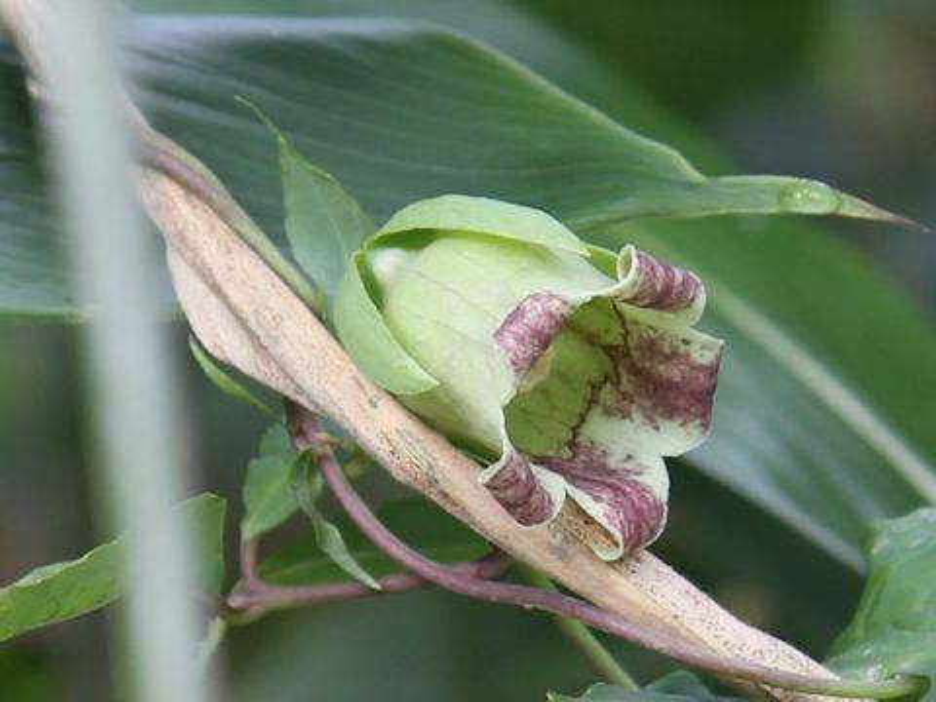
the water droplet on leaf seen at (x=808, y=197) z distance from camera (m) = 0.210
